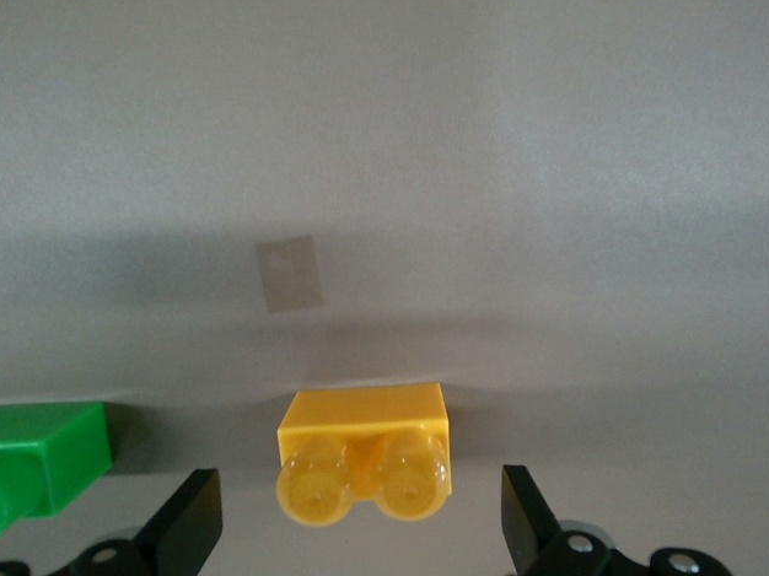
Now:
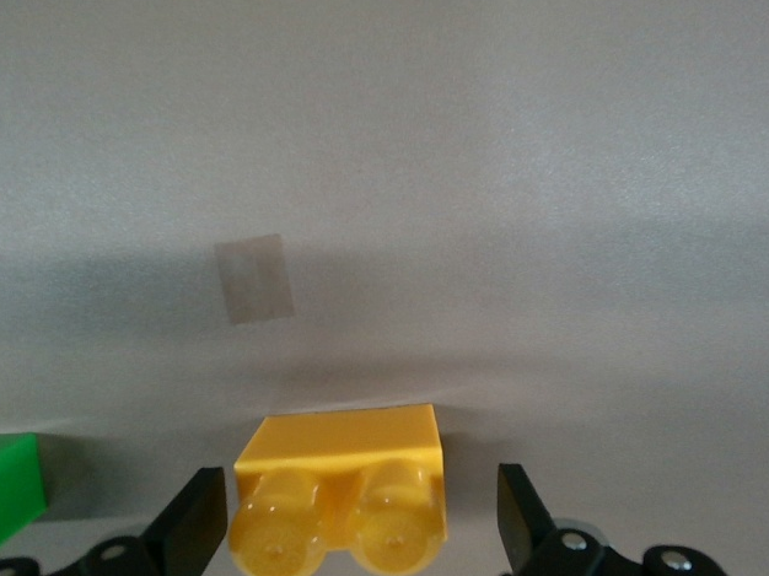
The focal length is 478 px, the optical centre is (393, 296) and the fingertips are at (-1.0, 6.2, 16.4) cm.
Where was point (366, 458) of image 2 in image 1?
[385, 427]
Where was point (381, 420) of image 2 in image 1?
[396, 395]
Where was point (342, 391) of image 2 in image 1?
[363, 370]
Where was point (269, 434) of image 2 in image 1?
[303, 406]
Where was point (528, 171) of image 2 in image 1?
[528, 166]
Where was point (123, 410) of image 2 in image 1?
[176, 383]
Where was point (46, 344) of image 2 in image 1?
[109, 323]
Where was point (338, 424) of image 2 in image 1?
[360, 398]
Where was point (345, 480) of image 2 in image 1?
[369, 443]
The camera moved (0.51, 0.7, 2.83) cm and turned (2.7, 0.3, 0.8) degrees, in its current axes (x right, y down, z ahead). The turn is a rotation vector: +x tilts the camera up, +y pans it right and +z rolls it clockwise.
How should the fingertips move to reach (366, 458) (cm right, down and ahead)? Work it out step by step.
Match in image 1: (385, 427)
Lens distortion: small
Corrected for the turn = (385, 427) rotated by (-2.7, -0.3, -0.8) degrees = (384, 452)
Disparity in x = 384 - 366 = 18 px
Pixels from centre = 384 - 393 = -9 px
Depth = (focal length * move right - pixels from centre * move ahead) / disparity = (478 * 0.51 - (-9) * 2.83) / 18 = (243.78 - (-25.47)) / 18 = 269.25 / 18 = 15.0 cm
Right of the camera = (x - centre x) * depth / focal length = (366 - 393) * 15.0 / 478 = -0.8 cm
Down from the camera = (y - centre y) * depth / focal length = (458 - 296) * 15.0 / 478 = 5.1 cm
Offset = (right, down, depth) - fingertips = (-0.8, 5.1, 15.0) - (-1.0, 6.2, 16.4) = (0.2, -1.1, -1.4) cm
Is that point where the fingertips would close? maybe
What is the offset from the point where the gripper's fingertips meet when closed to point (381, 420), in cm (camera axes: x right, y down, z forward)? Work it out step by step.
Match in image 1: (396, 395)
Lens distortion: small
Corrected for the turn = (396, 395) rotated by (-2.7, -0.3, -0.8) degrees = (395, 419)
Disparity in x = 395 - 381 = 14 px
Pixels from centre = 395 - 393 = 2 px
Depth = (focal length * move right - pixels from centre * move ahead) / disparity = (478 * 0.51 - 2 * 2.83) / 14 = (243.78 - 5.66) / 14 = 238.12 / 14 = 17.0 cm
Right of the camera = (x - centre x) * depth / focal length = (381 - 393) * 17.0 / 478 = -0.4 cm
Down from the camera = (y - centre y) * depth / focal length = (420 - 296) * 17.0 / 478 = 4.4 cm
Offset = (right, down, depth) - fingertips = (-0.4, 4.4, 17.0) - (-1.0, 6.2, 16.4) = (0.6, -1.8, 0.6) cm
Is that point where the fingertips would close? maybe
